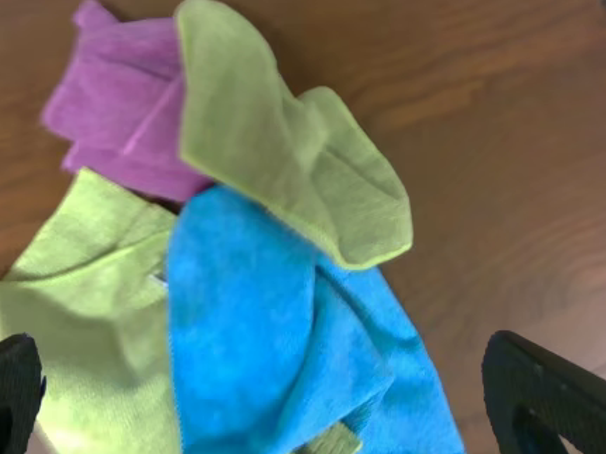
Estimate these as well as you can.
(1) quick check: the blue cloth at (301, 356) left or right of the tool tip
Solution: right
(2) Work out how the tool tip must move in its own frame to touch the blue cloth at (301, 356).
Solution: 2.6 cm right, 12.1 cm down and 13.1 cm forward
